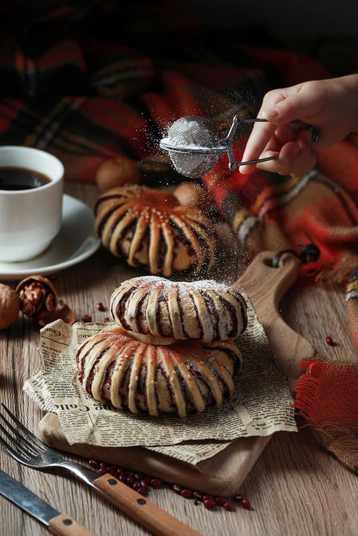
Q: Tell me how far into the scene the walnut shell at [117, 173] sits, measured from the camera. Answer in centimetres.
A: 88.7
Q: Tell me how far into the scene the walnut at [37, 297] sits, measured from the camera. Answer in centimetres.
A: 71.9
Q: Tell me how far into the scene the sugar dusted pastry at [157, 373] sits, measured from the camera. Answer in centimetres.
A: 61.2
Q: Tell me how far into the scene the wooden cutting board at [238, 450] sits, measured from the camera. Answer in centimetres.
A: 60.3
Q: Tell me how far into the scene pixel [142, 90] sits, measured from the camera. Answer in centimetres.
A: 98.3
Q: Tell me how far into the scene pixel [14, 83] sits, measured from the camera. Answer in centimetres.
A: 95.2
